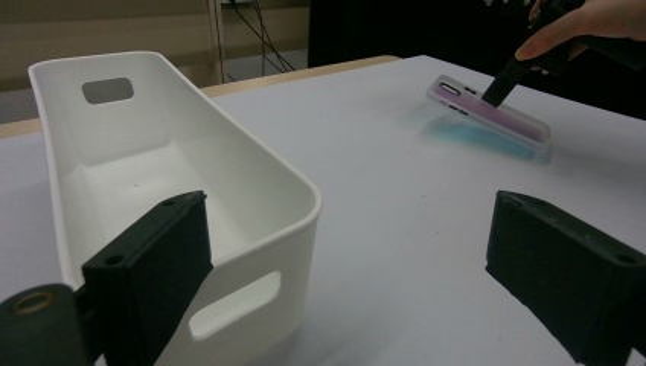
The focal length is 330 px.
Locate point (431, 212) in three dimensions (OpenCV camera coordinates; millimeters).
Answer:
(98, 26, 297)

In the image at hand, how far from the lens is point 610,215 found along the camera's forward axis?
0.952 feet

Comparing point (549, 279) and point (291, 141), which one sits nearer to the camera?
point (549, 279)

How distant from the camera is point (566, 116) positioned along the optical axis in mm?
454

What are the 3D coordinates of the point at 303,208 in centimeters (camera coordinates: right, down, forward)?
(-1.0, 1.4, 18.0)

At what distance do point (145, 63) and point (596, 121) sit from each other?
55.7 cm

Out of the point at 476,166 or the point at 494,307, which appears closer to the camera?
the point at 494,307

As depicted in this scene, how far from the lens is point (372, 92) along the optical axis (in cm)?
54.8

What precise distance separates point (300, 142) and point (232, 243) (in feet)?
0.603

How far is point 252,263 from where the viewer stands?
0.459 ft

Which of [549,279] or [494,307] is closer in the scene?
[549,279]

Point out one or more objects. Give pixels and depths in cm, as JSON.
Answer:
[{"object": "case", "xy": [488, 121], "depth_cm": 38.9}]

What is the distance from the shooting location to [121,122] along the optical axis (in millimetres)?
335

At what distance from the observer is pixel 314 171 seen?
360 millimetres

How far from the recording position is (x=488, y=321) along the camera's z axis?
0.210 meters

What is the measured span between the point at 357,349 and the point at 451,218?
14.9cm

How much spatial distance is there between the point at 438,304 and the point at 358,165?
0.181 m

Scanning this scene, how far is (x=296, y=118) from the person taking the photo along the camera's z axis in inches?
18.75
